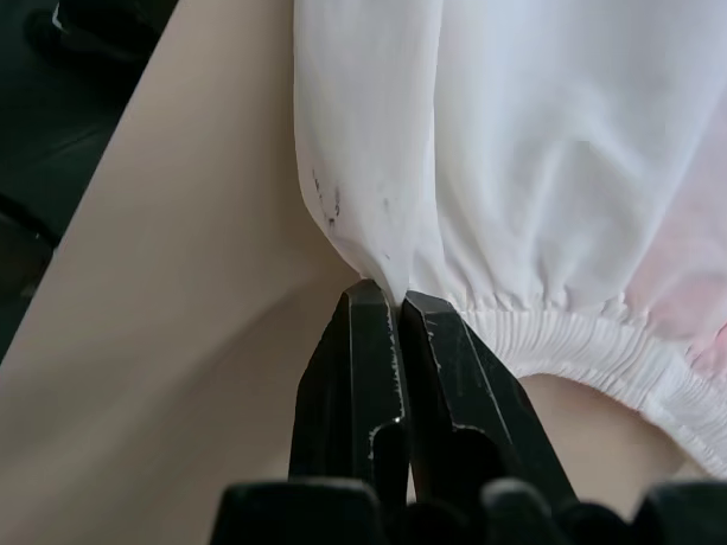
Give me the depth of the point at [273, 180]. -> 10.6 cm
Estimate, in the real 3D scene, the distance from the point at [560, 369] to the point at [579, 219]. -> 4.0 cm
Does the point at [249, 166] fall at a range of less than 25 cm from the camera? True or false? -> True
